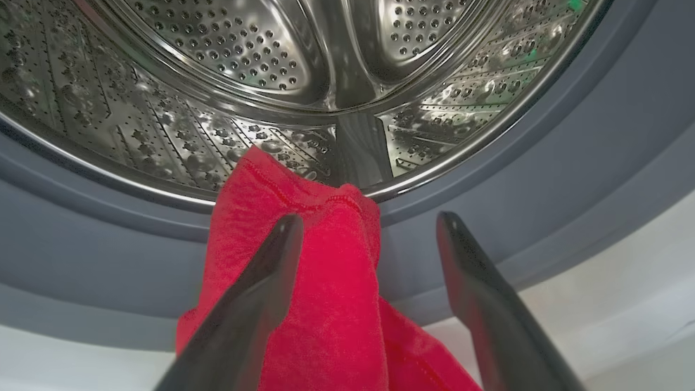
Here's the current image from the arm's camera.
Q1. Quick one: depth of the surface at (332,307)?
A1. 14.0 centimetres

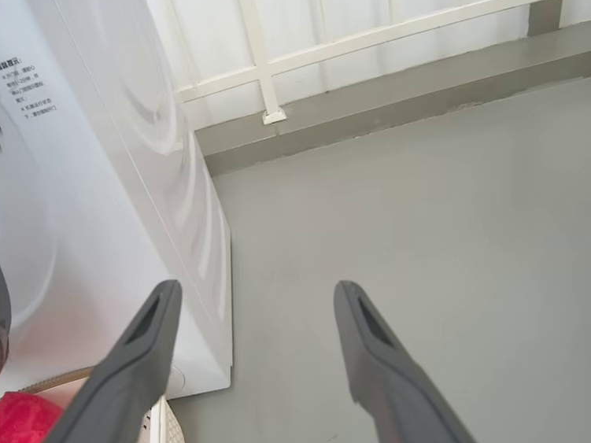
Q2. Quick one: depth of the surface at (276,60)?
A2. 111.6 centimetres

